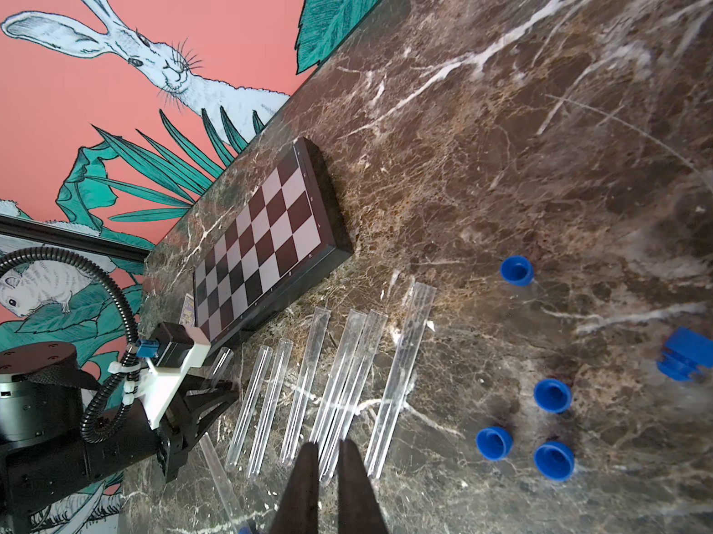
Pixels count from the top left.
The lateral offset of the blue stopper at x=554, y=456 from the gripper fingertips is 120 mm right.
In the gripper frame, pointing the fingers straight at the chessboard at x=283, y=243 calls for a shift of 45 mm left and 26 mm down.
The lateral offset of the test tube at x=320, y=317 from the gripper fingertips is 5 mm left.
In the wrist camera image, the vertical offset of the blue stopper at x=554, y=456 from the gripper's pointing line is 61 mm down.
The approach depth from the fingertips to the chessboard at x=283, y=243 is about 248 mm.
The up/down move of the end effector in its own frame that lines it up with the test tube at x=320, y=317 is 83 mm down.
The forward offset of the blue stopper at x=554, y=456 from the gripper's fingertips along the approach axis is 44 mm.
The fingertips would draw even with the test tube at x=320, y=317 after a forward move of 202 mm.
